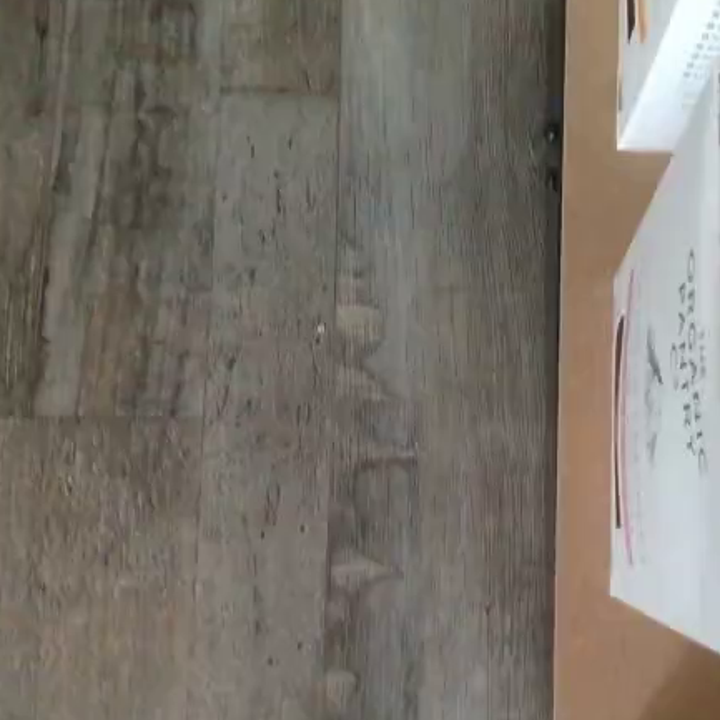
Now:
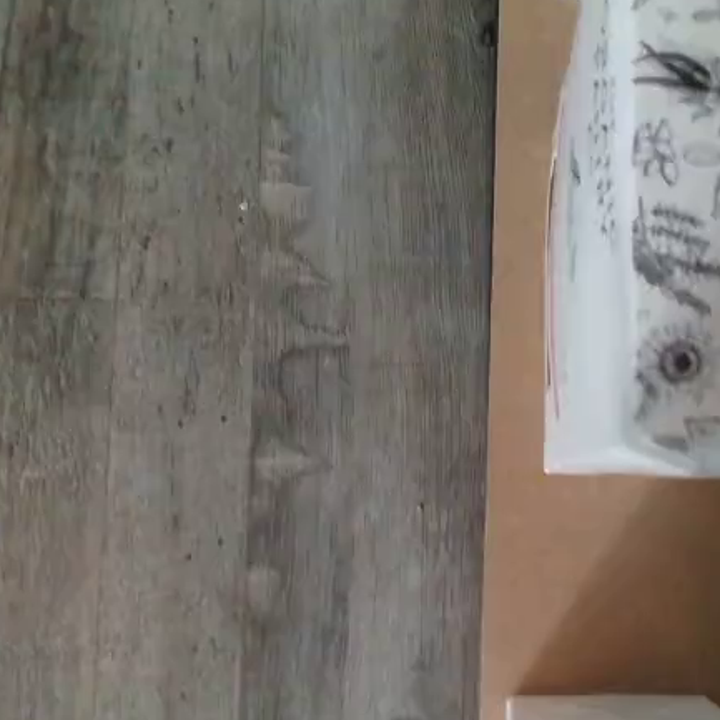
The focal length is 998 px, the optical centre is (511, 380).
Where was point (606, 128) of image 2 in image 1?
[694, 366]
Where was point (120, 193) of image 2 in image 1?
[207, 318]
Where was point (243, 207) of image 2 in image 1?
[320, 329]
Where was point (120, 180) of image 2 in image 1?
[207, 306]
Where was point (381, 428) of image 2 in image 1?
[448, 536]
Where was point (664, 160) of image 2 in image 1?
out of view
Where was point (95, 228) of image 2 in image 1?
[184, 351]
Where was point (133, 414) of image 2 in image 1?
[219, 526]
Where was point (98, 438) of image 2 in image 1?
[187, 548]
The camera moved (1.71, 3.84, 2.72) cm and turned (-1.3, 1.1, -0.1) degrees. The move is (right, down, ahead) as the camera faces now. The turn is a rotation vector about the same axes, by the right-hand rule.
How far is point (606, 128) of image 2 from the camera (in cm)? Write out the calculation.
In image 1: (694, 366)
Lens distortion: small
Without the rotation = (694, 366) rotated by (1.3, -1.1, 0.1) degrees = (674, 344)
Disparity in y = 344 - 128 = 216 px
Pixels from centre = 344 - 380 = -36 px
Depth = (focal length * move down - pixels from centre * move ahead) / disparity = (998 * 3.84 - (-36) * 2.72) / 216 = (3832.32 - (-97.92)) / 216 = 3930.24 / 216 = 18.2 cm
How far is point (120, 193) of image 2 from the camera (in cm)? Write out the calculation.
In image 1: (207, 318)
Lens distortion: small
Without the rotation = (207, 318) rotated by (1.3, -1.1, 0.1) degrees = (186, 294)
Disparity in y = 294 - 193 = 101 px
Pixels from centre = 294 - 380 = -86 px
Depth = (focal length * move down - pixels from centre * move ahead) / disparity = (998 * 3.84 - (-86) * 2.72) / 101 = (3832.32 - (-233.92)) / 101 = 4066.24 / 101 = 40.3 cm
